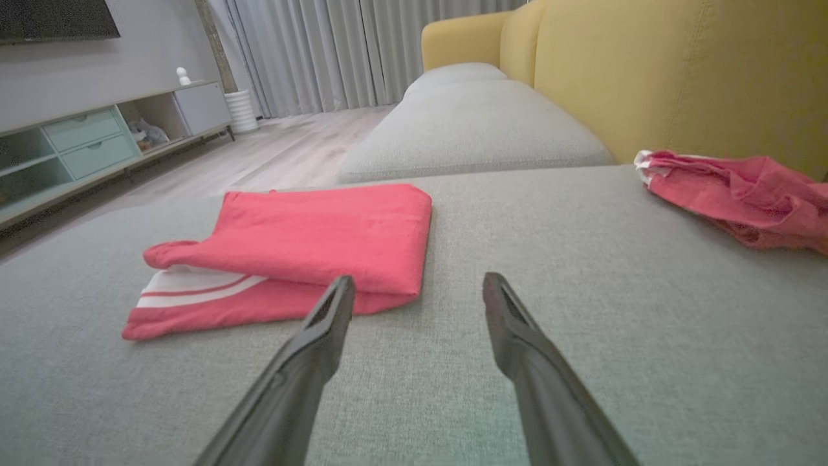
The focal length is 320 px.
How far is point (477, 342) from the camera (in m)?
0.19
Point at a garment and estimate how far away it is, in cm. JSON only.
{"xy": [292, 240], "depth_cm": 23.5}
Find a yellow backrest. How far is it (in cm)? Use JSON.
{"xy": [688, 76], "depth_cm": 44.5}
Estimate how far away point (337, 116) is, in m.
3.17
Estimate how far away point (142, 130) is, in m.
2.12
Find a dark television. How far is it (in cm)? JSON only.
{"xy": [93, 24], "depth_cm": 182.6}
